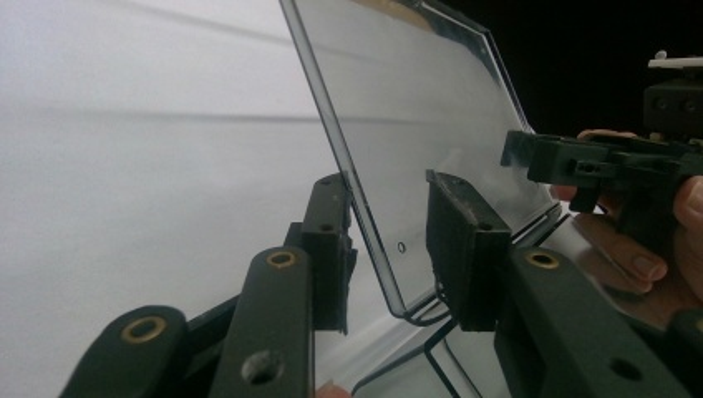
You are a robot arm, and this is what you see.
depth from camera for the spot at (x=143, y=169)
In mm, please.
121
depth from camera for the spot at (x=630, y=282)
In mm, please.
241
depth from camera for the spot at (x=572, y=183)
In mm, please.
211
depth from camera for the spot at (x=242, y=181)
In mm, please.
144
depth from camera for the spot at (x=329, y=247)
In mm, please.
79
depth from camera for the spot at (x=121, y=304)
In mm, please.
95
